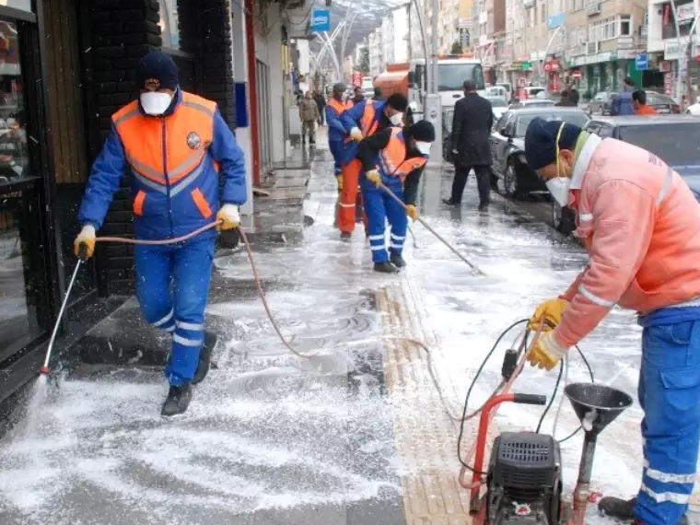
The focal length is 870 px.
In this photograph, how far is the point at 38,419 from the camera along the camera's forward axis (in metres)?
4.63

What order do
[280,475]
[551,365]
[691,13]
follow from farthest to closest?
1. [691,13]
2. [280,475]
3. [551,365]

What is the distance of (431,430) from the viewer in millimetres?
4535

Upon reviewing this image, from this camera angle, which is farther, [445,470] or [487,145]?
[487,145]

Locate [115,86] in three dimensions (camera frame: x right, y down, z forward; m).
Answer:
(-1.80, -1.35, 6.61)

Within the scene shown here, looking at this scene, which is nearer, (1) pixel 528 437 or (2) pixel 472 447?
(1) pixel 528 437

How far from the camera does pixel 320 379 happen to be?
5.33m

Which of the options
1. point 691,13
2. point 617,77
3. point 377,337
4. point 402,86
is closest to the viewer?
point 377,337

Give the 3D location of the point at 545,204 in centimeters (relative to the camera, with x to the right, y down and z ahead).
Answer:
(318, -94, 1437)

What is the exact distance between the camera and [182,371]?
476cm

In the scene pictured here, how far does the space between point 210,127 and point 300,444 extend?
5.88ft

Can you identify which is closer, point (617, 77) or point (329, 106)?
point (329, 106)

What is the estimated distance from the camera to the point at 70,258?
6.50 meters

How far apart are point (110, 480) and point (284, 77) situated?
1974 cm

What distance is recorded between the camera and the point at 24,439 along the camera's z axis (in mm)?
4401

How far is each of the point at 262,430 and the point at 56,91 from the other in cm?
334

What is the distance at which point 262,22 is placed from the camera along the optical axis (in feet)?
61.3

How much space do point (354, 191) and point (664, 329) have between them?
21.7 feet

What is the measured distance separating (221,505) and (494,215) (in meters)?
9.89

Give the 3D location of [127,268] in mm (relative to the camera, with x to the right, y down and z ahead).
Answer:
(-1784, 48, 6912)

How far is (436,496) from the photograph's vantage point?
3.82 metres

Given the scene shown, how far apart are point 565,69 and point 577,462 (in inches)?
2855

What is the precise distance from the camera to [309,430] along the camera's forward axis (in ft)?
14.9
